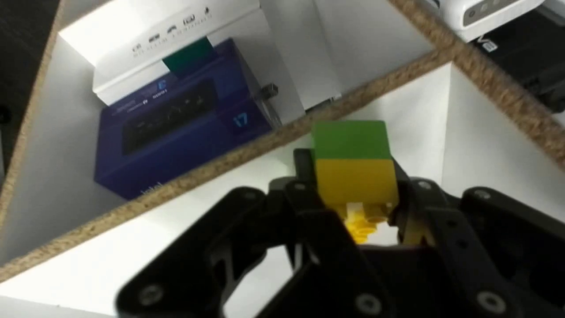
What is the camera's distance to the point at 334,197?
5.38 inches

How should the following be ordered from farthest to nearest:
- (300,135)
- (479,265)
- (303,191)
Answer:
(300,135), (303,191), (479,265)

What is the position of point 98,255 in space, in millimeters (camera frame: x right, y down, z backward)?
(-116, 60, -203)

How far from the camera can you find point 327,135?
0.15 meters

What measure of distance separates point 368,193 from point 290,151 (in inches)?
2.08

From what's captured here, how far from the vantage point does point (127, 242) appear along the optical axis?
0.657 feet

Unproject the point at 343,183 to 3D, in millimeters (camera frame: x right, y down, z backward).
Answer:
(25, 10, -139)

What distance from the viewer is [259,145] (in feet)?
0.58

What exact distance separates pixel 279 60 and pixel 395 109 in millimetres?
311

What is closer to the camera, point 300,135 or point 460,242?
point 460,242

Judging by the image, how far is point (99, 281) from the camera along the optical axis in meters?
0.22

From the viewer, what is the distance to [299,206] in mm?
112

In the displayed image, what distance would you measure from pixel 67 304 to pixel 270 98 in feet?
1.16

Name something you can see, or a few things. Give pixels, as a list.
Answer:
- white side panel (485,141)

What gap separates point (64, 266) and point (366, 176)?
0.637 ft

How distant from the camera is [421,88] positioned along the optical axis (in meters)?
0.17

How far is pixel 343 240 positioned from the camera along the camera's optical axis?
3.56 inches

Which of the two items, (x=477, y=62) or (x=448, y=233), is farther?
(x=477, y=62)
